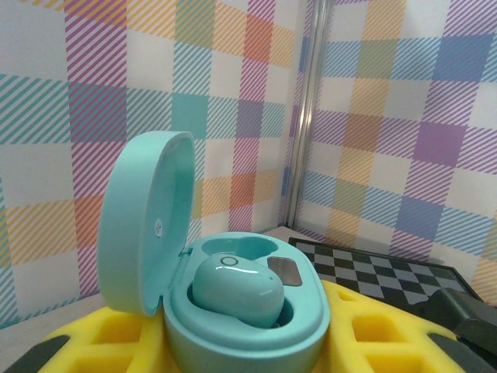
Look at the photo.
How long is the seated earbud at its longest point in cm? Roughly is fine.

2 cm

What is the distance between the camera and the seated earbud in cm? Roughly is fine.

6 cm

